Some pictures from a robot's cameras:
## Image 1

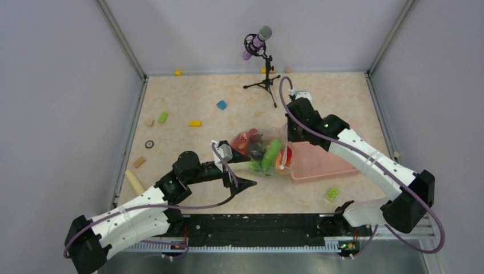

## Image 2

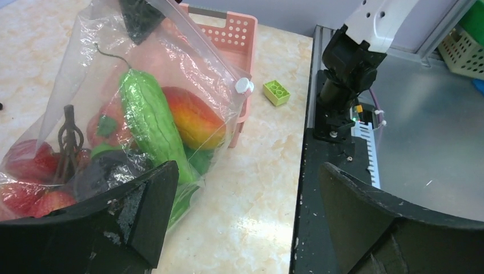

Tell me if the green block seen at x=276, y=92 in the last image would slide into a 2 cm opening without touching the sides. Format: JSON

{"estimate": false}

